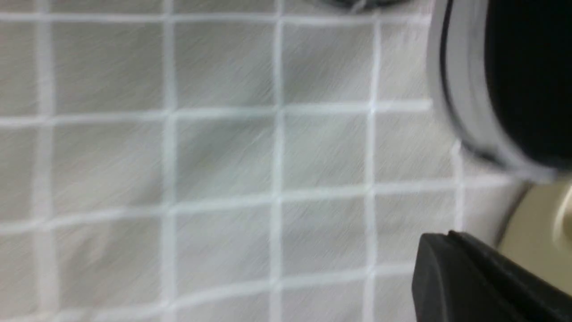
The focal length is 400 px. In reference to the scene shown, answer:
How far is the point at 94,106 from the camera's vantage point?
6.71 inches

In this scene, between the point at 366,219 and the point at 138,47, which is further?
the point at 366,219

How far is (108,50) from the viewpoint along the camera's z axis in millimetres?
171

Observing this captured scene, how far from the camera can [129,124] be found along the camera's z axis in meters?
0.174

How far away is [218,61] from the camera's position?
183 millimetres

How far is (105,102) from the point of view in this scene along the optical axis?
17.1 cm

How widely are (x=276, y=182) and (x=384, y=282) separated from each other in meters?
0.080

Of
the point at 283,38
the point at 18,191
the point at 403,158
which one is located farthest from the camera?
the point at 403,158

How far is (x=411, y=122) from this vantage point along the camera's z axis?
0.211 metres

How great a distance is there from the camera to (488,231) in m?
0.228

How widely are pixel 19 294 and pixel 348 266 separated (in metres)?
0.146

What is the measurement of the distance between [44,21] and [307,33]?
112 millimetres

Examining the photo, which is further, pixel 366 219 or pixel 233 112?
pixel 366 219

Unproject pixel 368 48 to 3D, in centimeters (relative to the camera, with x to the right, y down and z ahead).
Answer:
(4.0, -5.9, 20.2)

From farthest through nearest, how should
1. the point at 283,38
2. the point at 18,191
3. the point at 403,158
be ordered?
the point at 403,158 → the point at 283,38 → the point at 18,191

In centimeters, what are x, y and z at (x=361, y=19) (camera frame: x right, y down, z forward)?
(3.6, -7.2, 20.0)

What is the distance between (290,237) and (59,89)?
0.120 m

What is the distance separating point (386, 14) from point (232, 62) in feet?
0.269

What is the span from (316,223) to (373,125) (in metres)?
0.057

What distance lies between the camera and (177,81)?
179 millimetres

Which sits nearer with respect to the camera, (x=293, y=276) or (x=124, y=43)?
(x=124, y=43)

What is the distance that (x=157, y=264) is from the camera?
0.179m

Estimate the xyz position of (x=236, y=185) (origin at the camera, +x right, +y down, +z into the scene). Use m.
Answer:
(-0.024, 0.009, 0.188)
